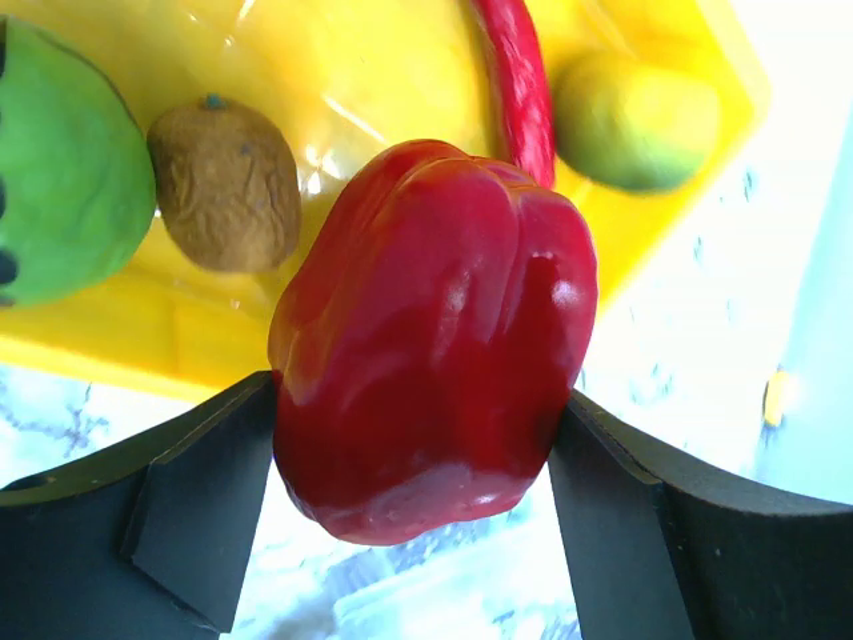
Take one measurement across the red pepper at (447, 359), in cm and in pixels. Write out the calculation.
True size: about 7.3 cm
Edge pixels: (280, 299), (564, 402)
Size in the image = sqrt((564 - 280)^2 + (402 - 299)^2) = 302 px
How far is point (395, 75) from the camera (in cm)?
22.6
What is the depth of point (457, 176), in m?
0.097
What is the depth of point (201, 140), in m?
0.171
